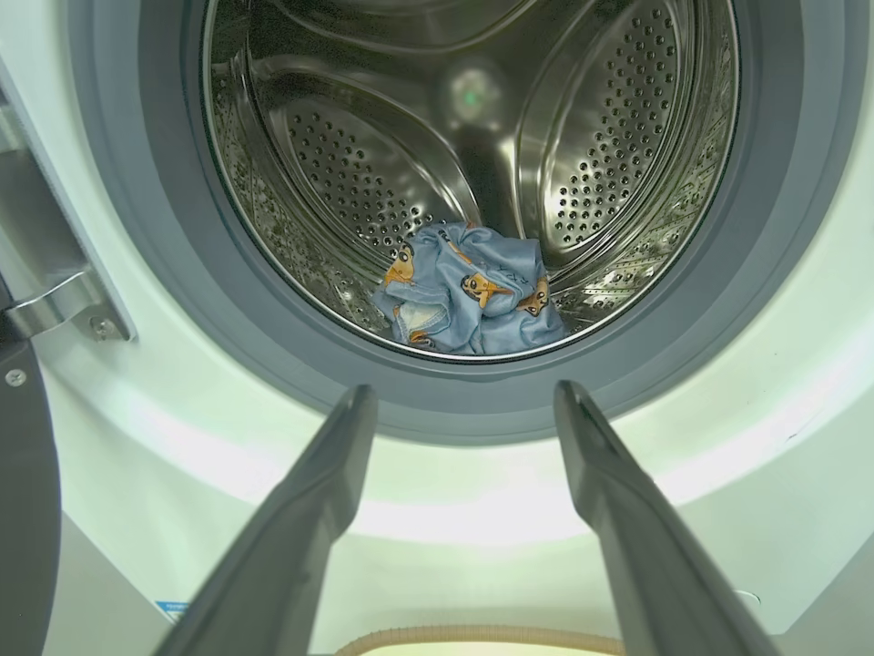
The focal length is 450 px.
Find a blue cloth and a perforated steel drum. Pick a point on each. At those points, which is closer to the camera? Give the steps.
Blue cloth: at (461, 297), depth ≈ 34.9 cm
Perforated steel drum: at (525, 117), depth ≈ 50.9 cm
Comparison: 34.9 < 50.9
Closer: blue cloth
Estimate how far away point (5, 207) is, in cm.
17.9
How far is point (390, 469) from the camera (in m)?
0.294
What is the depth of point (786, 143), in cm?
19.3
